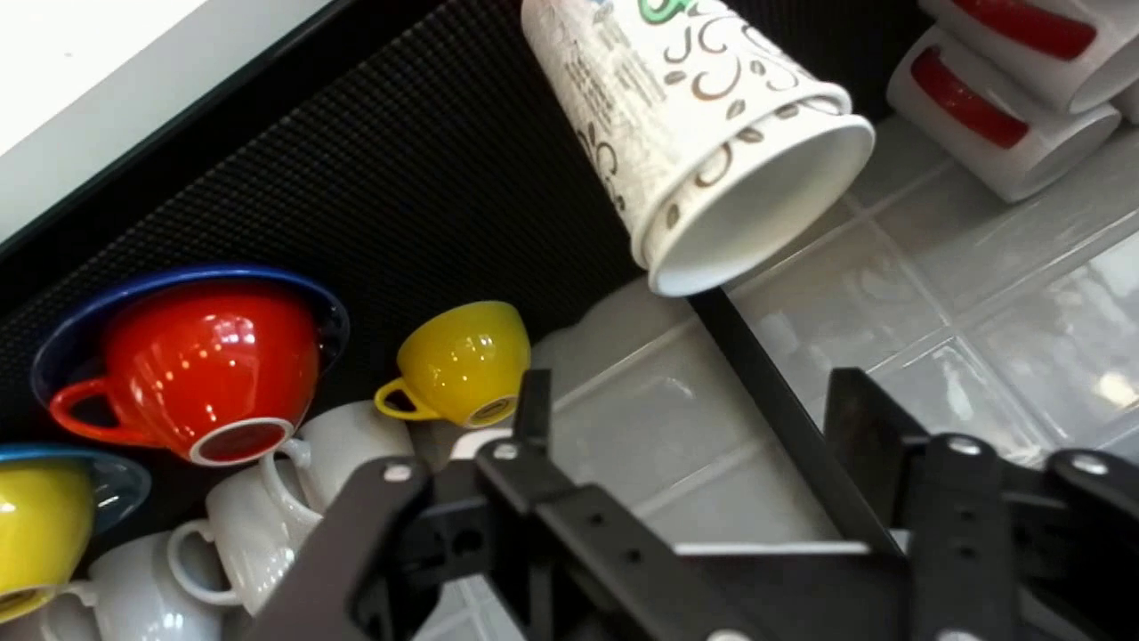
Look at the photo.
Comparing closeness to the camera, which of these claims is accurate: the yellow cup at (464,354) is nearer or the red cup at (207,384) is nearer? The red cup is nearer.
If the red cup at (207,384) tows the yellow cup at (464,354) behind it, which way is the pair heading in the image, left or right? Left.
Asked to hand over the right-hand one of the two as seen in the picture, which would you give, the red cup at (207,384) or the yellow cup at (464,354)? The yellow cup.
